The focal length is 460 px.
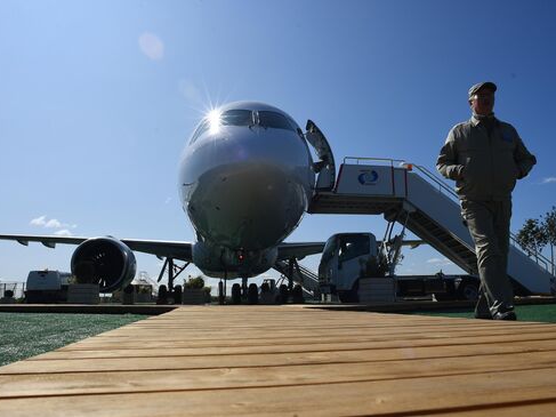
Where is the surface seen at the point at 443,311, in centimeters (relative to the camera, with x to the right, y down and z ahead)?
(290, 180, 801)

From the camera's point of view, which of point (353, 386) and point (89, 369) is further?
point (89, 369)

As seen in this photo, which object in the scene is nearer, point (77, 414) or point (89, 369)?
point (77, 414)

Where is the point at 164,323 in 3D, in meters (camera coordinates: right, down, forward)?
(-0.75, 0.76, 3.08)

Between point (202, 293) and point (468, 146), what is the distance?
32.1ft

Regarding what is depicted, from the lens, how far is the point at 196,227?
31.4 ft

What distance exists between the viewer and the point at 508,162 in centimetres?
421

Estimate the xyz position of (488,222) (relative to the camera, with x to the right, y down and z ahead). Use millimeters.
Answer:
(1929, 125, 4189)

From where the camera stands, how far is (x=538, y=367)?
1203 mm

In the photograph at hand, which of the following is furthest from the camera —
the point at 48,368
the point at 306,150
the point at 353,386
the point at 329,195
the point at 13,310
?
the point at 329,195

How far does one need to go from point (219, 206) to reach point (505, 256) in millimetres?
5245

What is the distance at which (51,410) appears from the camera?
0.81 m

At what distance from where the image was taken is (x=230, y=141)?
829 centimetres

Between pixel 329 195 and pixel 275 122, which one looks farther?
pixel 329 195

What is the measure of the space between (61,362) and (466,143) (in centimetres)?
392

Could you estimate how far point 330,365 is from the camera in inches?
50.5

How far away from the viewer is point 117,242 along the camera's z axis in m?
11.6

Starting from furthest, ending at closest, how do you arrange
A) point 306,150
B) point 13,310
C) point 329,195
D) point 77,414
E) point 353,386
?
1. point 329,195
2. point 306,150
3. point 13,310
4. point 353,386
5. point 77,414

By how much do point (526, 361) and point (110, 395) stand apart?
111 cm

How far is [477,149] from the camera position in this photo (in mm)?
4230

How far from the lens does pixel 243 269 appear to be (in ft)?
36.4

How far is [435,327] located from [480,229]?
193cm

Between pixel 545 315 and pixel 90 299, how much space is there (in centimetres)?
897
